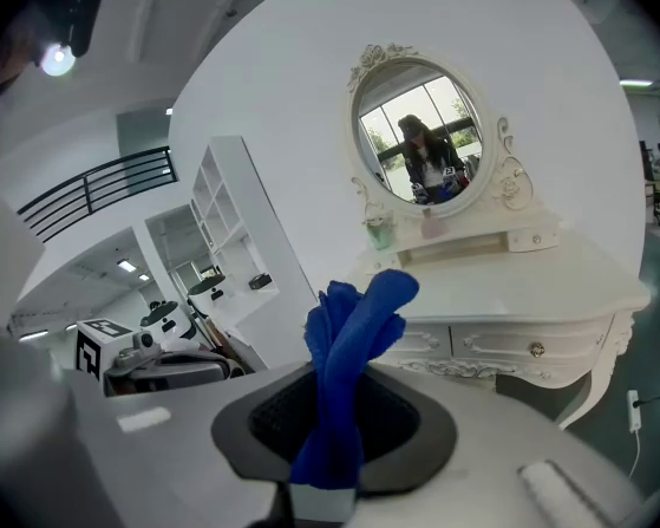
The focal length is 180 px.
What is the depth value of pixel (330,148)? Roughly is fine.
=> Estimated at 74 centimetres.
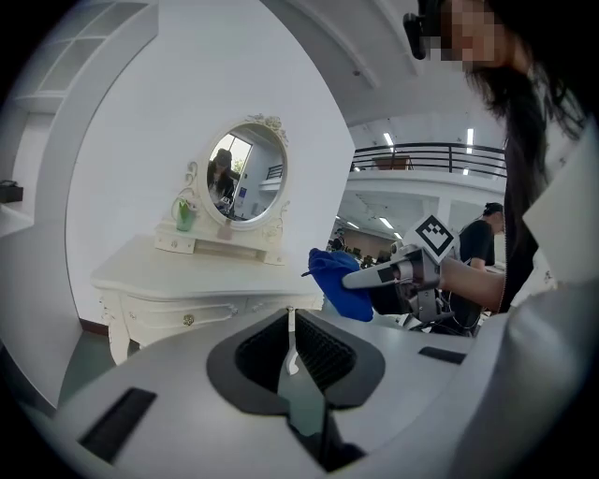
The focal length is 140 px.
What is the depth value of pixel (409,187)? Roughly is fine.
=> Estimated at 227 centimetres.
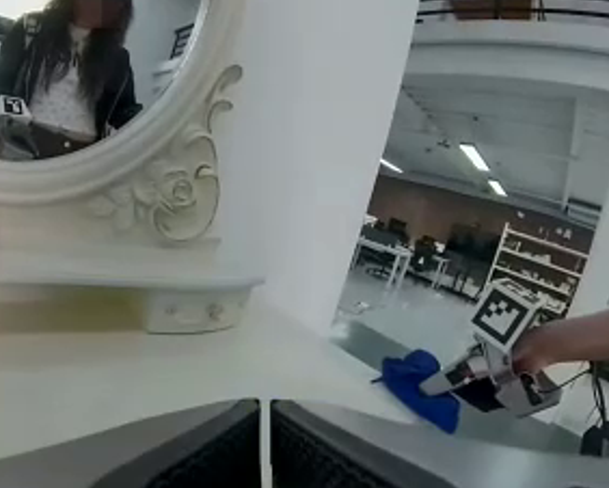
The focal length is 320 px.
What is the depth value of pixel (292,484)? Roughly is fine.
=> Estimated at 9 centimetres.
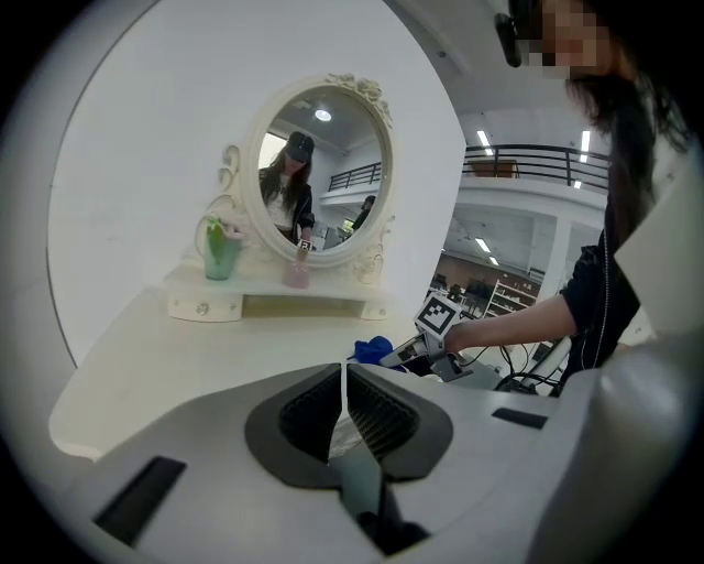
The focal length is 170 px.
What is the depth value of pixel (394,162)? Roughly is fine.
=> Estimated at 55 centimetres.
